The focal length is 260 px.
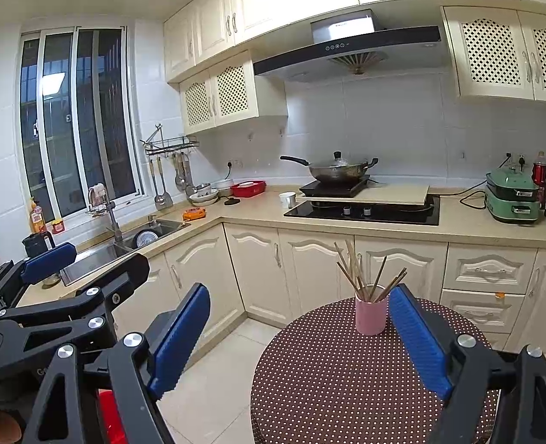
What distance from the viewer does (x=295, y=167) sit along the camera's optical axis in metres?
1.776

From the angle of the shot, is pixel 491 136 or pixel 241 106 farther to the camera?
pixel 241 106

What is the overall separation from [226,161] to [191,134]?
1.253ft

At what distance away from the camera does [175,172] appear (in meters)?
1.834

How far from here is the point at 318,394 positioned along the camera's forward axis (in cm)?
45.1

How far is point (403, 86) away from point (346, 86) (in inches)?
13.57

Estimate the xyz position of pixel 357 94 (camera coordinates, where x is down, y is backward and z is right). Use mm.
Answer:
(-741, -1349, 477)

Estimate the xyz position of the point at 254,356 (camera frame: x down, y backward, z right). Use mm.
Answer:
(787, -1416, -124)

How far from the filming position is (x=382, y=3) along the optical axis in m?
0.755

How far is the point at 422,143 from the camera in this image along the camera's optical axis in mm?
1231

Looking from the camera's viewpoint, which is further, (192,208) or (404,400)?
(192,208)

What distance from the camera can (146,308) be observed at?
3.733 feet

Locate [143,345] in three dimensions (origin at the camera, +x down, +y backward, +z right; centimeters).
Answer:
(4.5, -8.1, -4.9)

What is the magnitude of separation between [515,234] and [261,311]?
4.817 ft

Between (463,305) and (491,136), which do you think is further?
(491,136)

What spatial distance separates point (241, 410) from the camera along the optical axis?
1049 millimetres

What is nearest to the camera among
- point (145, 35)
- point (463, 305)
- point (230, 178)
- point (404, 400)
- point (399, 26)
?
point (404, 400)

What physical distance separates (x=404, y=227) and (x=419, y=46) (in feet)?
2.396

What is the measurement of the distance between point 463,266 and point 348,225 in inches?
20.19

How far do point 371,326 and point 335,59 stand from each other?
1.068 meters

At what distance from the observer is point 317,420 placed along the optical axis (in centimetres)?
39.1

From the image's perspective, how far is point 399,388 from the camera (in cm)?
41.0

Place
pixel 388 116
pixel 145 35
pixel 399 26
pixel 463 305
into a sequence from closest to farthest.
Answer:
pixel 463 305 → pixel 399 26 → pixel 388 116 → pixel 145 35
